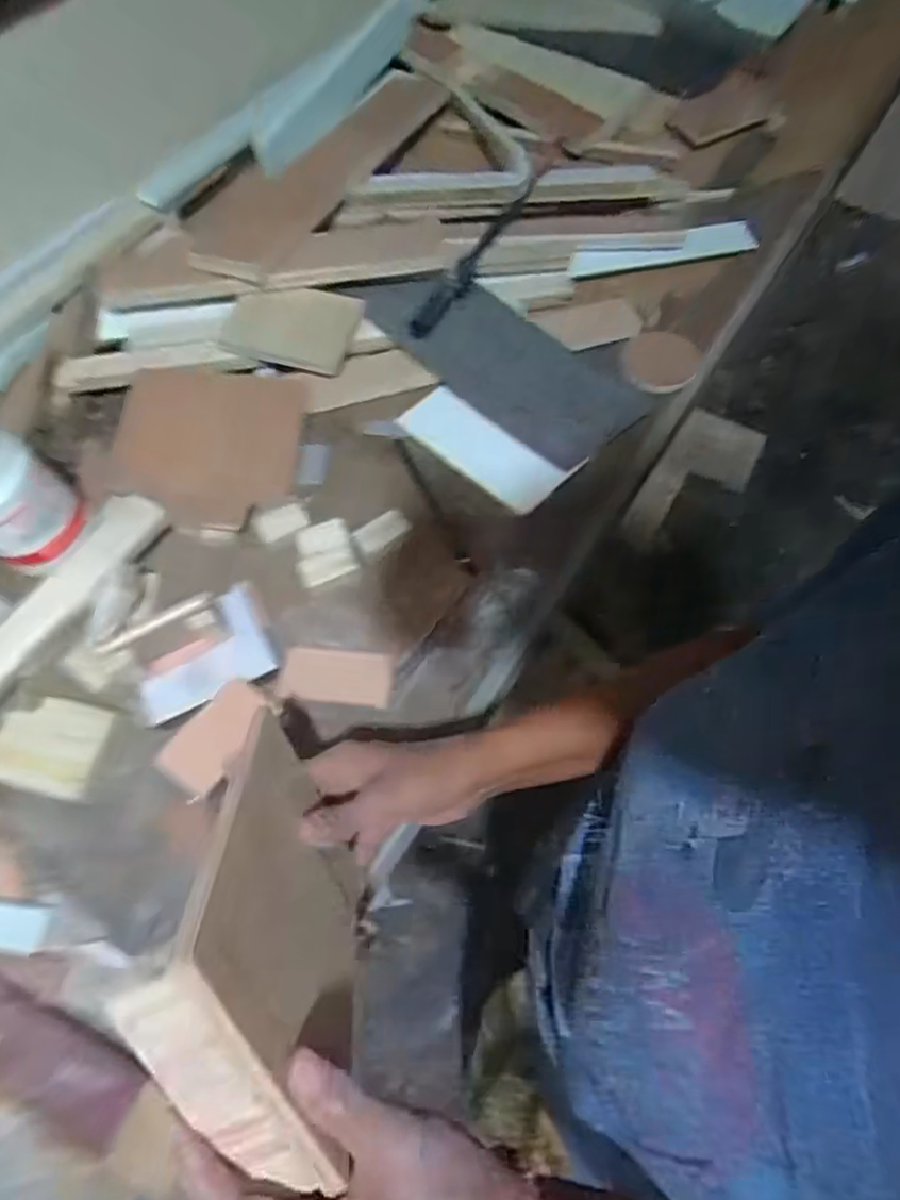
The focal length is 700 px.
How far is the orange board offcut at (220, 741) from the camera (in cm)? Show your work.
Opposite edges: (258, 687), (175, 784)
Actual span ≈ 9.3 cm
Span in pixels = √((258 - 175)² + (784 - 687)²) = 128 px
Depth = focal length · actual span / span in pixels = 700 · 9.3 / 128 = 50.9 cm
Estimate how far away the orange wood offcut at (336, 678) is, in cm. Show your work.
Opposite edges: (279, 672), (393, 682)
Actual span ≈ 8.7 cm
Span in pixels = √((393 - 279)² + (682 - 672)²) = 114 px
Depth = focal length · actual span / span in pixels = 700 · 8.7 / 114 = 53.4 cm
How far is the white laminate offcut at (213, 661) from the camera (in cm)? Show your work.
Opposite edges: (139, 705), (272, 643)
Actual span ≈ 11.6 cm
Span in pixels = √((272 - 139)² + (705 - 643)²) = 147 px
Depth = focal length · actual span / span in pixels = 700 · 11.6 / 147 = 55.2 cm
